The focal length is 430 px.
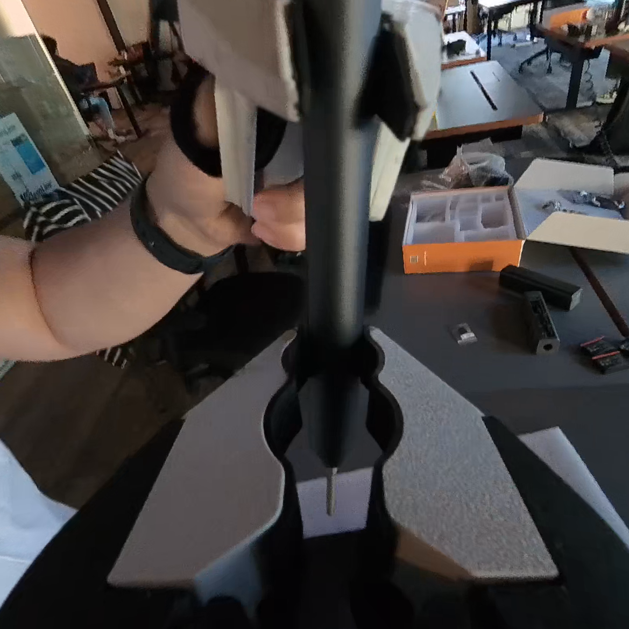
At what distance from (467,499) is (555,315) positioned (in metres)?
0.994

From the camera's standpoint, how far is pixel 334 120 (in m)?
0.095

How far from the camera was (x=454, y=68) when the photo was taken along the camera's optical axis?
9.415 feet

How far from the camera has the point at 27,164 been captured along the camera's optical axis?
296.5 centimetres

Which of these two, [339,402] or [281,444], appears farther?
[339,402]

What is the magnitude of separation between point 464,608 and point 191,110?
15.6cm

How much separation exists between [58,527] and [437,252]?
100.0cm

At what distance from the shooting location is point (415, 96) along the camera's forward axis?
3.42 inches

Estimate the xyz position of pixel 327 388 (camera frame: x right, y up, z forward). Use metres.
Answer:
(0.004, -0.023, 0.126)

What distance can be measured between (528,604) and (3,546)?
0.943ft

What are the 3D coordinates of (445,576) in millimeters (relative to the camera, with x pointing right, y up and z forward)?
(20, -40, 59)

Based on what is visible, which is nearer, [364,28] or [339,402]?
[364,28]

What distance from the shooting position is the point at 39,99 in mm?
3170

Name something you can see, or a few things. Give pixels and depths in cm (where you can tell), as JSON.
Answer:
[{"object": "white foam sheet", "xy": [545, 450]}, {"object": "open orange box", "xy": [462, 232], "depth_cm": 115.3}]

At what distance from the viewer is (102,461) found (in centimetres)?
180.4

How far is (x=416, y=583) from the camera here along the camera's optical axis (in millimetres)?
65

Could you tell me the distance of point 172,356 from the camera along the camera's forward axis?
1510mm
